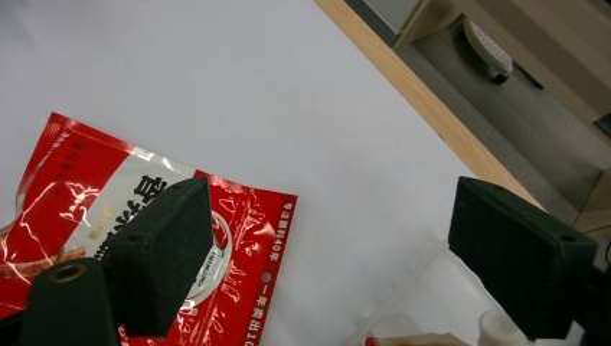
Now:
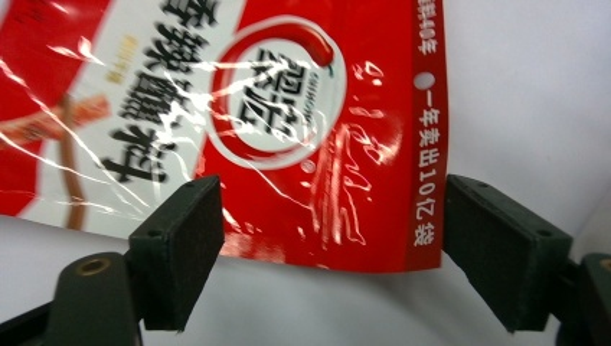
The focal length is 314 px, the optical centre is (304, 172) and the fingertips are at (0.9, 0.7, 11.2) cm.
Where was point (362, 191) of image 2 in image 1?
[217, 332]
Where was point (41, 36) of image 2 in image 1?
[56, 206]
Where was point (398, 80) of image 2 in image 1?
[254, 273]
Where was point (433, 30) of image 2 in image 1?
[279, 247]
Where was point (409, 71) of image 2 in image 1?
[261, 270]
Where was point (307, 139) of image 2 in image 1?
[198, 295]
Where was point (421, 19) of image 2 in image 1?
[276, 238]
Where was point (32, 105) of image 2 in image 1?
[40, 254]
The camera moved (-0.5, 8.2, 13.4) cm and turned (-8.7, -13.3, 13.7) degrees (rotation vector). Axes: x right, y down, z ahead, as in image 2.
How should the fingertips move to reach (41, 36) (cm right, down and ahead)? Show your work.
In image 1: (56, 206)
Lens distortion: small
Without the rotation = (56, 206) rotated by (8.7, 13.3, -13.7) degrees = (167, 199)
Shift in y = 199 - 36 = 163 px
Pixels from centre = 199 - 172 = 27 px
Depth = (focal length * move down - pixels from centre * move ahead) / shift = (314 * 8.2 - 27 * 13.4) / 163 = (2574.8 - 361.8) / 163 = 2213 / 163 = 13.6 cm
Right of the camera = (x - centre x) * depth / focal length = (41 - 304) * 13.6 / 314 = -11.4 cm
Down from the camera = (y - centre y) * depth / focal length = (36 - 172) * 13.6 / 314 = -5.9 cm
From the fingertips = (right, down, depth) - fingertips = (-11.4, -5.9, 13.6) - (0.9, 0.7, 11.2) = (-12.3, -6.6, 2.4) cm
Between the fingers? no
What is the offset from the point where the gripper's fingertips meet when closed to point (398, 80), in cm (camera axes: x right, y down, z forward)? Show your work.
In image 1: (254, 273)
Lens distortion: small
Without the rotation = (254, 273) rotated by (8.7, 13.3, -13.7) degrees = (346, 223)
Shift in y = 223 - 80 = 143 px
Pixels from centre = 223 - 172 = 51 px
Depth = (focal length * move down - pixels from centre * move ahead) / shift = (314 * 8.2 - 51 * 13.4) / 143 = (2574.8 - 683.4) / 143 = 1891.4 / 143 = 13.2 cm
Right of the camera = (x - centre x) * depth / focal length = (398 - 304) * 13.2 / 314 = 4.0 cm
Down from the camera = (y - centre y) * depth / focal length = (80 - 172) * 13.2 / 314 = -3.9 cm
From the fingertips = (right, down, depth) - fingertips = (4.0, -3.9, 13.2) - (0.9, 0.7, 11.2) = (3.1, -4.6, 2.0) cm
Between the fingers? no
